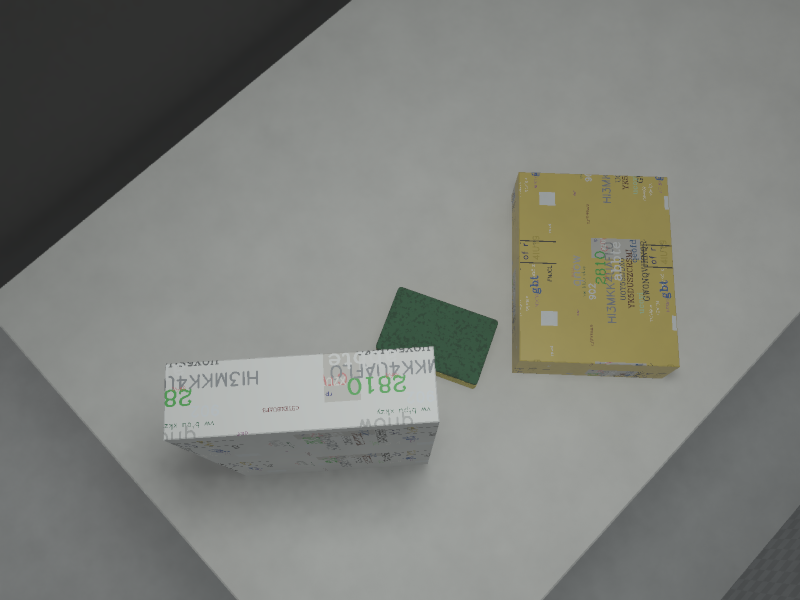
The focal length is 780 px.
<question>What's the camera depth reading for the surface at [361, 417]?
A: 7.9 centimeters B: 14.9 centimeters C: 28.4 centimeters D: 54.0 centimeters</question>
<answer>D</answer>
<question>Checking: how far is the sponge at [440, 329] from my camera right now?
A: 83.6 centimeters B: 171.7 centimeters</question>
<answer>A</answer>
<question>What distance separates the box at [305, 410] from the camera?
A: 34.6 centimeters B: 54.1 centimeters</question>
<answer>B</answer>
<question>The surface at [628, 310] or the surface at [350, 444]: which one is nearer the camera?
A: the surface at [628, 310] B: the surface at [350, 444]</question>
<answer>B</answer>
<question>As seen in the photo, which lies farther from the camera: the surface at [571, 272] or the surface at [781, 447]?
A: the surface at [571, 272] B: the surface at [781, 447]</question>
<answer>B</answer>
<question>Compute the depth of the surface at [718, 206] in camera coordinates.
A: 90.8 centimeters B: 160.7 centimeters C: 51.3 centimeters</question>
<answer>A</answer>
<question>distance from camera to the surface at [127, 266]?
A: 192.4 centimeters B: 89.1 centimeters C: 41.3 centimeters</question>
<answer>B</answer>
